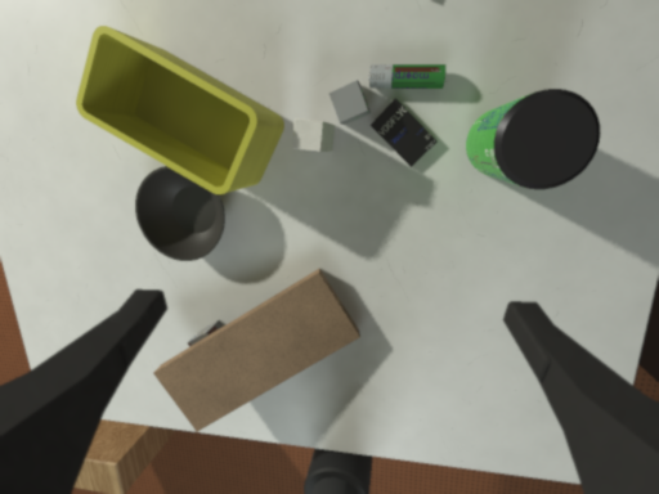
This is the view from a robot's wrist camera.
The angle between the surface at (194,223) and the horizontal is 0 degrees.
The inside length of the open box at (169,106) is 6.2 inches.
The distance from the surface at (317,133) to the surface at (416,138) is 4.1 inches.
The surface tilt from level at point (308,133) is 0 degrees.
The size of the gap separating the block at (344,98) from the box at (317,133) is 0.3 inches.
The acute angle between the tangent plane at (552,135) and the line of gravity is 90 degrees.
